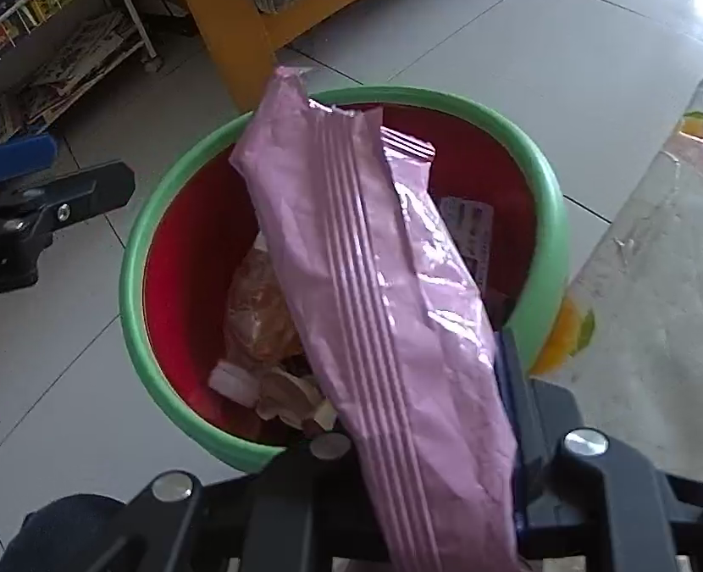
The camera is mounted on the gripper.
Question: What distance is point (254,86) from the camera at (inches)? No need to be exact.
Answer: 39in

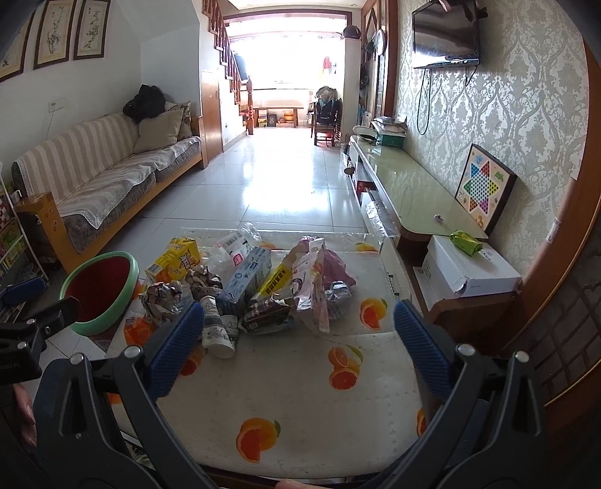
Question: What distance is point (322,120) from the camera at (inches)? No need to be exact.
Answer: 117in

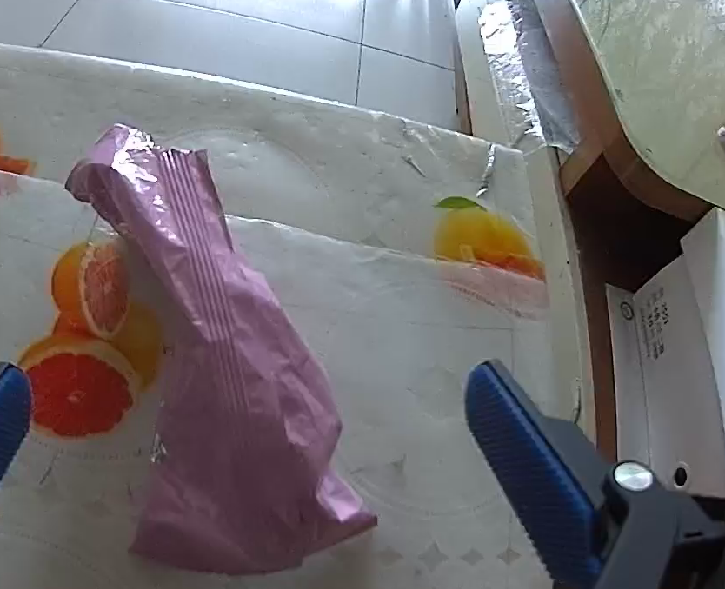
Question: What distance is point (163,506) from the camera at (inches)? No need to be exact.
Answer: 5in

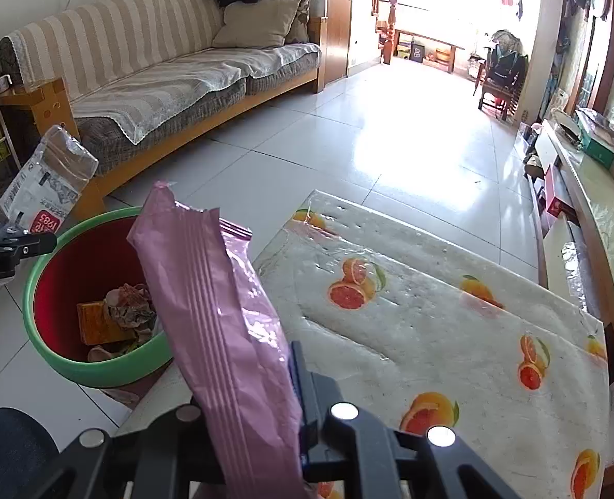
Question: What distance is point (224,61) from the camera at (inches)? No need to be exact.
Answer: 52in

